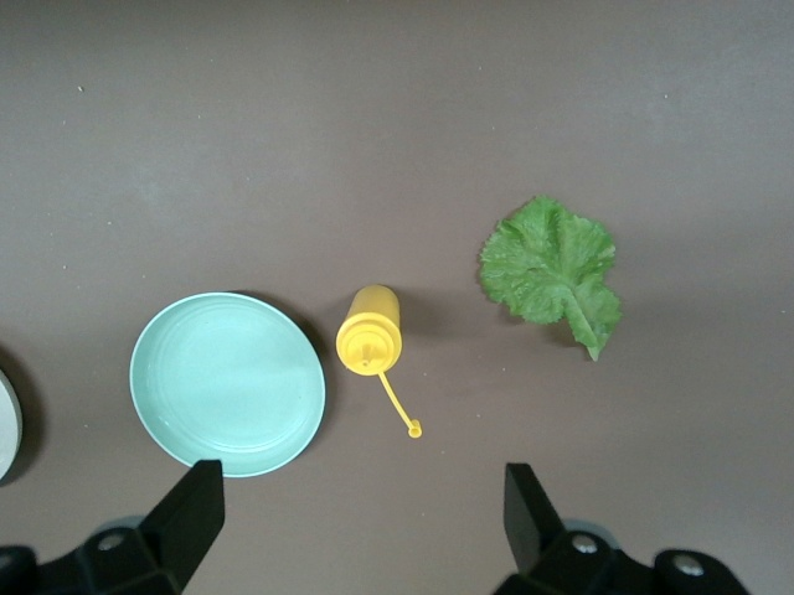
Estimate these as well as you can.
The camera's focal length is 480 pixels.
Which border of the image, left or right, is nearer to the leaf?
right

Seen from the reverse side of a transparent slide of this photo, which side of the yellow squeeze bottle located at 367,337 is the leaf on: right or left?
left

